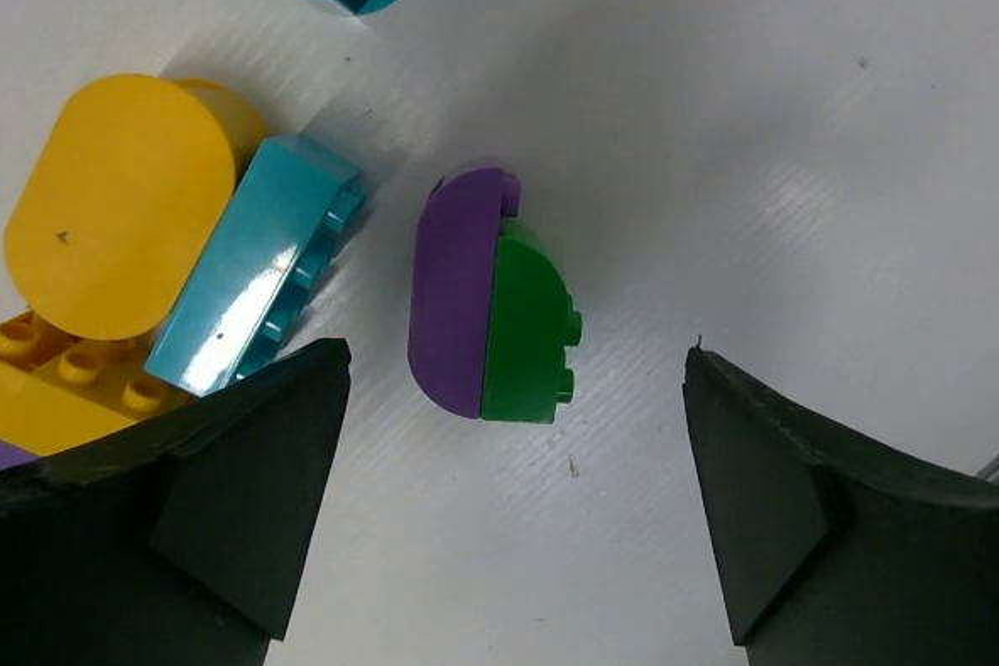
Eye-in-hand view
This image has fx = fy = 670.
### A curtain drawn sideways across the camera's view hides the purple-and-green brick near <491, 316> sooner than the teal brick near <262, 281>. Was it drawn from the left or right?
right

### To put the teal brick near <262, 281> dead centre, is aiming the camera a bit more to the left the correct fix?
yes

